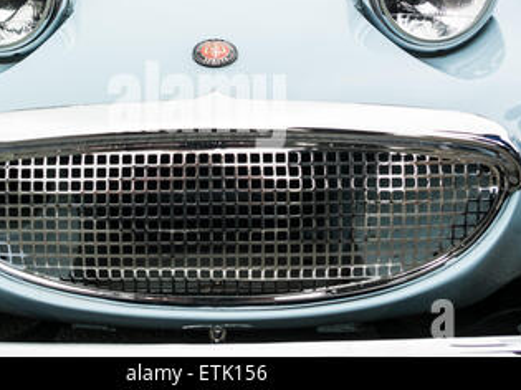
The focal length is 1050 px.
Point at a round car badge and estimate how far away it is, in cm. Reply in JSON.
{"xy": [215, 53], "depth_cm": 136.0}
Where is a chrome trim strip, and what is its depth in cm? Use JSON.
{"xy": [215, 123], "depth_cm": 128.1}
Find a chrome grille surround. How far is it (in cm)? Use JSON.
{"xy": [217, 204], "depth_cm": 131.0}
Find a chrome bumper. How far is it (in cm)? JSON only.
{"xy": [262, 351], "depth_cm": 118.9}
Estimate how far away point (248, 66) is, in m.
1.349
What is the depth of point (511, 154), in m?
1.294
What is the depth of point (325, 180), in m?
1.306
